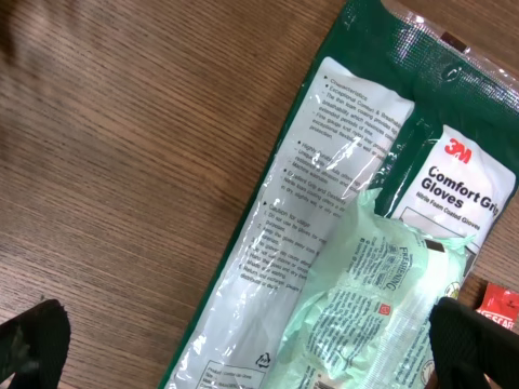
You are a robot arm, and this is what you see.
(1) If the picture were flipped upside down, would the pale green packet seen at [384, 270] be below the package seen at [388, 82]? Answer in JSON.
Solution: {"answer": "no"}
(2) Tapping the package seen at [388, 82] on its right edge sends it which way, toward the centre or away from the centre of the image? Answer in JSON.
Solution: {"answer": "toward the centre"}
